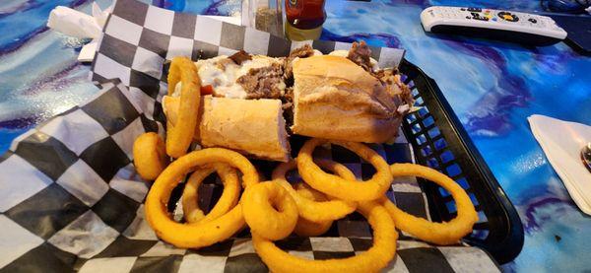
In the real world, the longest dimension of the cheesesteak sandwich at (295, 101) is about 19 centimeters.
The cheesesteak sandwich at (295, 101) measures 9 centimeters across.
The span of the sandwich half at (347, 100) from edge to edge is 8 centimeters.
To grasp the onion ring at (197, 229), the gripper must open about 8 centimeters.
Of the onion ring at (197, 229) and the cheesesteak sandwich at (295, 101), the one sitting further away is the cheesesteak sandwich.
